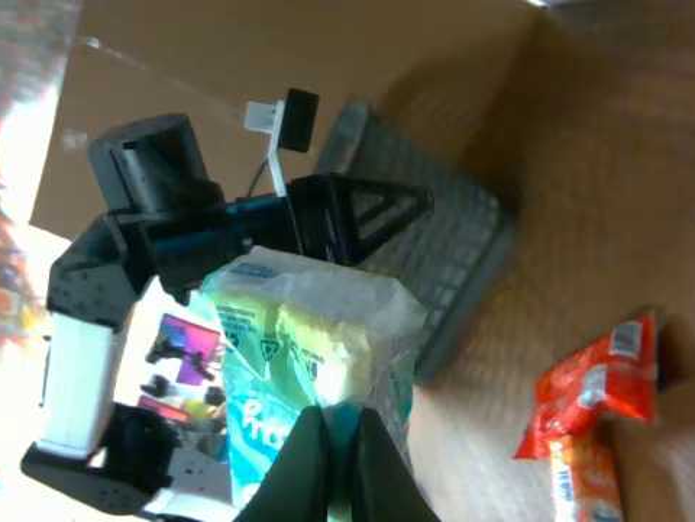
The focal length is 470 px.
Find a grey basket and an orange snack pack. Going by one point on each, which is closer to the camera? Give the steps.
Grey basket: pixel (446, 254), depth ≈ 67.9 cm
Orange snack pack: pixel (584, 483), depth ≈ 39.0 cm
Depths: 39.0 < 67.9
Closer to the camera: orange snack pack
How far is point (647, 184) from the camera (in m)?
0.50
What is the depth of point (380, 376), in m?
0.10
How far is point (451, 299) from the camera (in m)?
0.71
